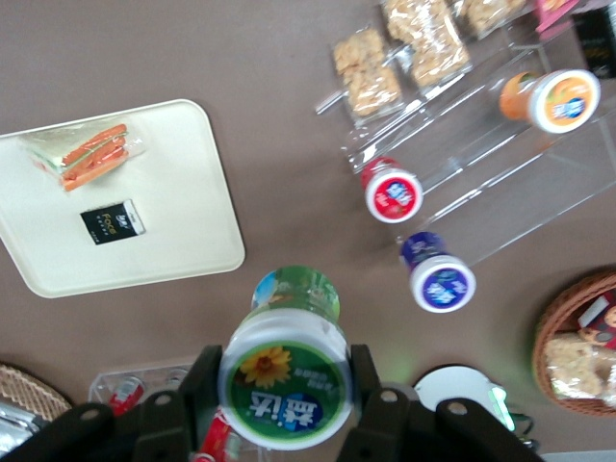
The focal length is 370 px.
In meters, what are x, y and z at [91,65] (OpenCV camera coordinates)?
(-0.295, -0.222, 0.491)

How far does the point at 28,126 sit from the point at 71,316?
1.068 ft

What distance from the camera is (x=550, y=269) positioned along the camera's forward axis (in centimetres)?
59.3

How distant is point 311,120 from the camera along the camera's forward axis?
1.681ft

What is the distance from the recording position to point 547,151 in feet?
1.702

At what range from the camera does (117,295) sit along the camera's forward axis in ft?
2.070

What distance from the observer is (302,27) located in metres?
0.468

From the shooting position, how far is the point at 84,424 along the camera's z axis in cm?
9.5

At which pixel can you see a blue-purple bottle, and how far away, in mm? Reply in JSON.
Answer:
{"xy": [438, 274], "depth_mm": 339}

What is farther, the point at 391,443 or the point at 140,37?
the point at 140,37

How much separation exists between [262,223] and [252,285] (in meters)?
0.112

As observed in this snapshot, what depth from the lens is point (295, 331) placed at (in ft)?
0.457

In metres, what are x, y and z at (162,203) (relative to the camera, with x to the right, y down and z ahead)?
(-0.228, -0.043, 0.562)

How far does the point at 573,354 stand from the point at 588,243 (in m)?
0.180

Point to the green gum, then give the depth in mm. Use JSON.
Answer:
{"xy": [286, 370], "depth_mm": 140}

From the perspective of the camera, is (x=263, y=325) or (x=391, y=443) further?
(x=263, y=325)

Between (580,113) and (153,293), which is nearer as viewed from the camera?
(580,113)

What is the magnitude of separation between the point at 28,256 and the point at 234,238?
1.139 ft

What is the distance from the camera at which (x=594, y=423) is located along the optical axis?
0.717m
